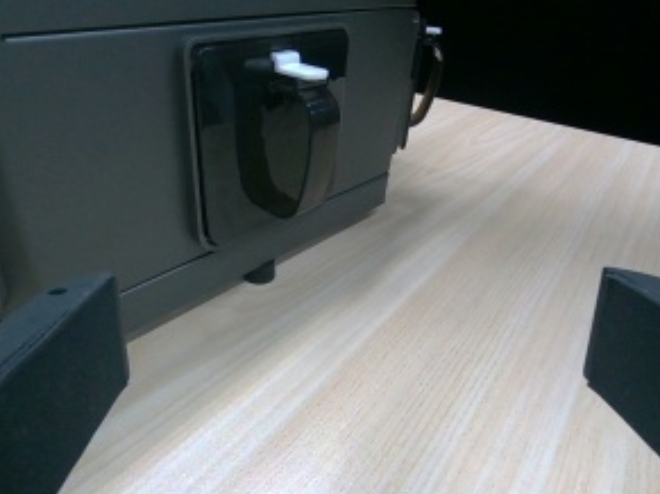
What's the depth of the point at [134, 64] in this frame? 0.13 meters.
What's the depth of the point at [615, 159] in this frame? 0.41 meters.
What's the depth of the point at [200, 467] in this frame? 0.14 meters.
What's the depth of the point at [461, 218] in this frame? 0.30 meters.
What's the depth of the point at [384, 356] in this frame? 0.19 meters.
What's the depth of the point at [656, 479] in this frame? 0.16 meters.
